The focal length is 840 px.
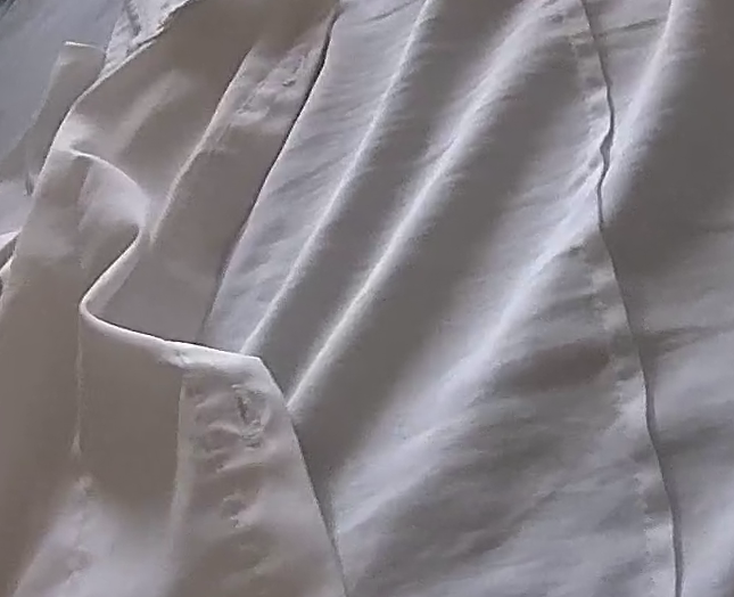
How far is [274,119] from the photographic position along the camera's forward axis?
1.018ft

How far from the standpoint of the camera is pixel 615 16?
9.11 inches

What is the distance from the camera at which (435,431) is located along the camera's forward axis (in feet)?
0.64

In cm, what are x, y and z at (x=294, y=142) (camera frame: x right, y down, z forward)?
(-2.6, -5.5, 30.0)

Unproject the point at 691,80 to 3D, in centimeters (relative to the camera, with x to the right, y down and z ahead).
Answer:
(7.8, -5.8, 19.9)

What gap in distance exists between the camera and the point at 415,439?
7.74 inches

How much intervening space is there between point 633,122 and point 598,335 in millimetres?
60

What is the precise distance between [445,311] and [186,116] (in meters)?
0.18

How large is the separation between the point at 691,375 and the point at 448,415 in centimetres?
5.7

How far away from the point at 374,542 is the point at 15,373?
0.598ft

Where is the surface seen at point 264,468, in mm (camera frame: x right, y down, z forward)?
(-27, 44, 220)

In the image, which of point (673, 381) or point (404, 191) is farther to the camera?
point (404, 191)

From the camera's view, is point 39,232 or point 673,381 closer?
point 673,381

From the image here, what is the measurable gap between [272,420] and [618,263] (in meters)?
0.10

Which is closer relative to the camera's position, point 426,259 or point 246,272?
point 426,259

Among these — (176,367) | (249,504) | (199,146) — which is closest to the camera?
(249,504)

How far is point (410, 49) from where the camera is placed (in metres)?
0.28

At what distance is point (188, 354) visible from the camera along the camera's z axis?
0.827 ft

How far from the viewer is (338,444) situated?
214 mm

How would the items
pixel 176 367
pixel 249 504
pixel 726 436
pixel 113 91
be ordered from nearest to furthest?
pixel 726 436
pixel 249 504
pixel 176 367
pixel 113 91

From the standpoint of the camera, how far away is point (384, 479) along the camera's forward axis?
0.20 meters

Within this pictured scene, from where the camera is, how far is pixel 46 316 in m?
0.31

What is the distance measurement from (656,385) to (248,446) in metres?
0.11
